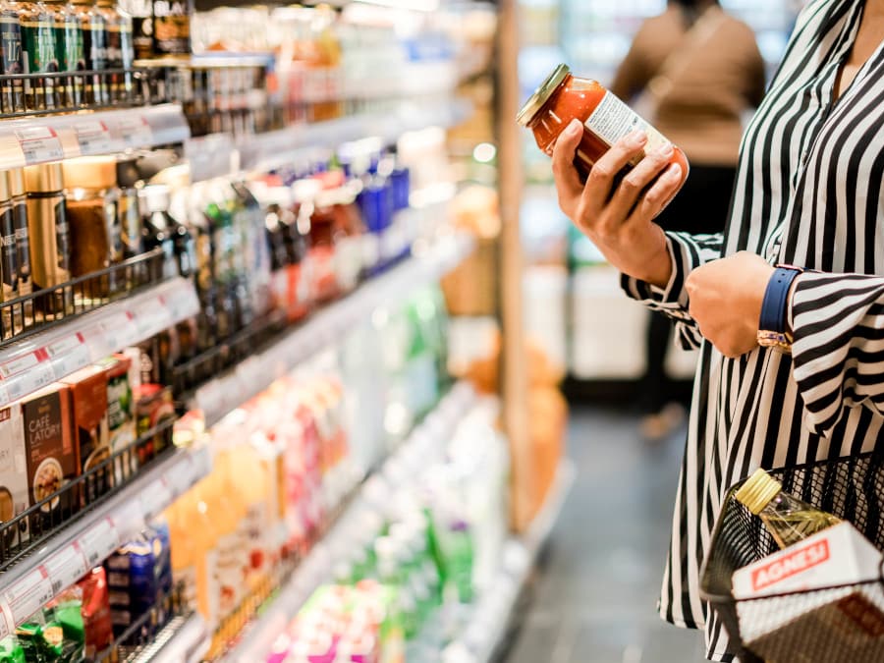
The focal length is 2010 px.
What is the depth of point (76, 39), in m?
1.932
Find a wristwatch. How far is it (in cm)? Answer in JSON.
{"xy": [777, 310], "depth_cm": 169.2}
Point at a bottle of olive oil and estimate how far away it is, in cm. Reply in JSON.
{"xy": [782, 510], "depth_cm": 168.3}
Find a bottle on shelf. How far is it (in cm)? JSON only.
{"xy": [48, 234], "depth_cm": 193.3}
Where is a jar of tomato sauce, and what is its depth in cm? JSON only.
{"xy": [594, 119], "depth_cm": 181.5}
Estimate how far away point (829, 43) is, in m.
1.898
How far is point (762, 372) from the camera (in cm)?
182.1
